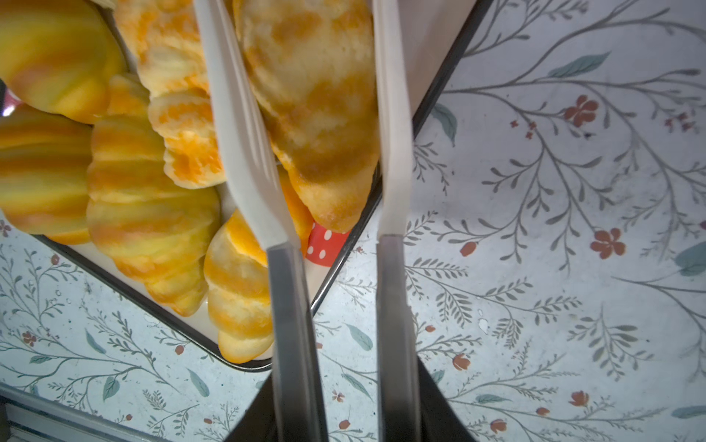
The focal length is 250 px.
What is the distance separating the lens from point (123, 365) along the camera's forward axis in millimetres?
229

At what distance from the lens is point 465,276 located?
166 mm

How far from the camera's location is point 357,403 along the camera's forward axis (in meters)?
0.198

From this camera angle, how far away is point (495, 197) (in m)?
0.154

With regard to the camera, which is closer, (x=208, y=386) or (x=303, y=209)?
(x=303, y=209)

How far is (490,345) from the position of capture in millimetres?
172

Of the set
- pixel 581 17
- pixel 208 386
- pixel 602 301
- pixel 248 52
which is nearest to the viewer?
pixel 248 52

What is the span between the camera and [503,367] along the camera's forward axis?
17.4 centimetres

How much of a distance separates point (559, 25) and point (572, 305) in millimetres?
156

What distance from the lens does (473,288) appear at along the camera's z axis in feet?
0.547

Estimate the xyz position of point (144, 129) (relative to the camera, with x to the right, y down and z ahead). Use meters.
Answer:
(-0.123, -0.048, 0.147)

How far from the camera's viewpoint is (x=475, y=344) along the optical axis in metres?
0.174

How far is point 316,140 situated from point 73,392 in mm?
357

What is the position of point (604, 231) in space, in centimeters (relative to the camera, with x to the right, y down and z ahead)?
(15.3, 0.9, 14.8)

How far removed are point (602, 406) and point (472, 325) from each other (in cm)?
10.2

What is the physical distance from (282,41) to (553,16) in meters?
0.147

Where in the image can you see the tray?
[427,65]
